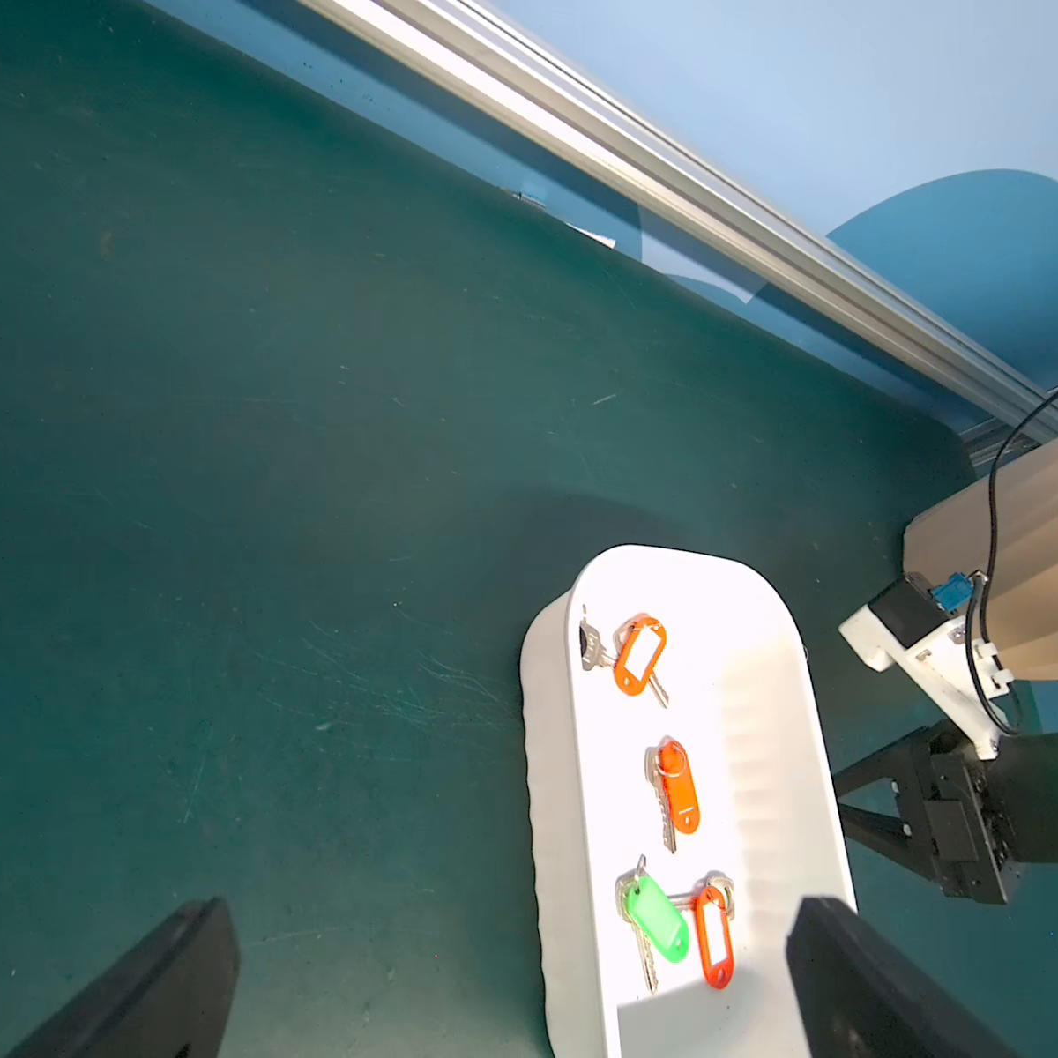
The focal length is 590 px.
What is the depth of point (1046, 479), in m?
0.448
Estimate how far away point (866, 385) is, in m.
0.574
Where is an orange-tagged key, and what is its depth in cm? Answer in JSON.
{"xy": [674, 758], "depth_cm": 33.0}
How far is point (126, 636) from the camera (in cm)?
22.5
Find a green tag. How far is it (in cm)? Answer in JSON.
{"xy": [650, 909], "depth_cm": 29.8}
